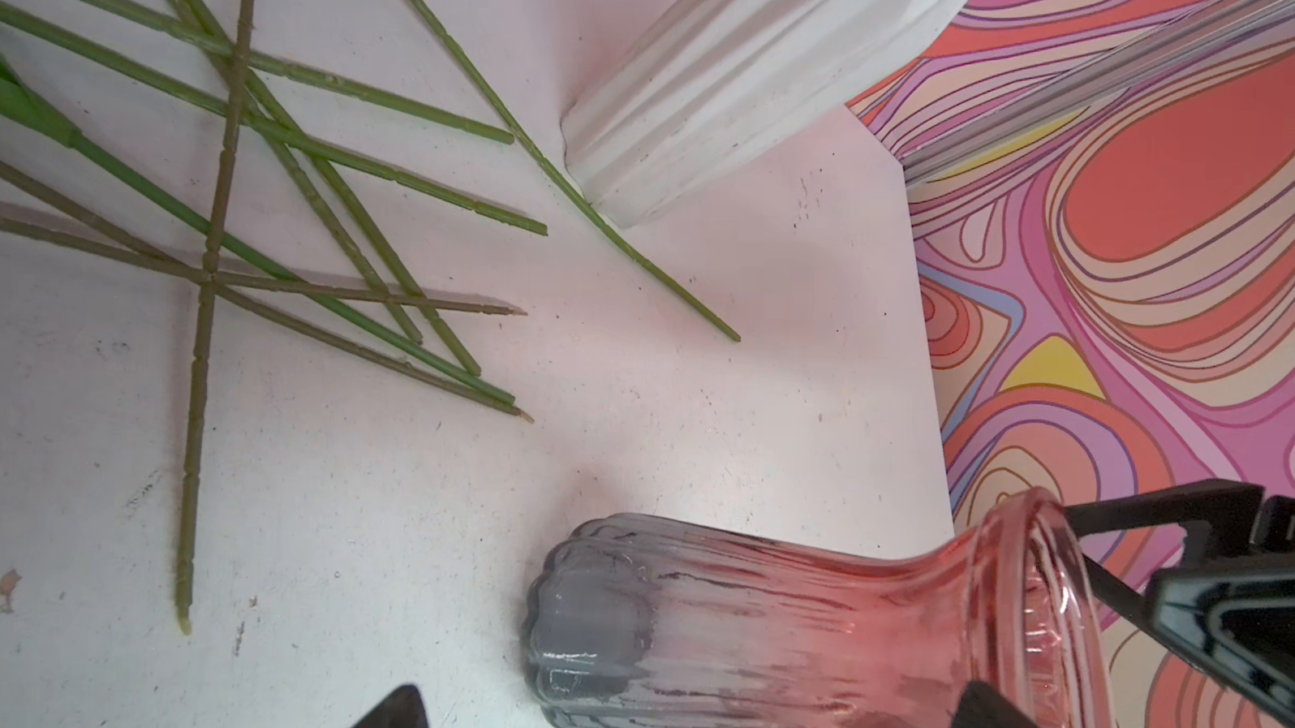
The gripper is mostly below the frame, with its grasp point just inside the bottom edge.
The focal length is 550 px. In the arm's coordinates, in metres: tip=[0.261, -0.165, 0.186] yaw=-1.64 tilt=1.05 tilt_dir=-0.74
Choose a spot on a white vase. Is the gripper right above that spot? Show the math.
White vase: pixel (818, 8)
Spot straight below the gripper: (346, 644)
Offset right in the image ≈ 0.084 m
Offset up in the image ≈ 0.229 m
Image right, in the arm's axes = (cos(yaw), sin(yaw)) = (cos(-1.64), sin(-1.64)) = (-0.069, -0.998)
Image up, in the arm's axes = (-sin(yaw), cos(yaw)) = (0.998, -0.069)
Move = offset right × image right + offset up × image up = 0.084 × (-0.069, -0.998) + 0.229 × (0.998, -0.069) = (0.223, -0.100) m
New position = tip + move = (0.261, -0.165) + (0.223, -0.100) = (0.484, -0.265) m
Distance to move = √(0.223² + (-0.100)²) = 0.244 m
Lined up (within 0.02 m)? 0.244 ≥ 0.02, so no
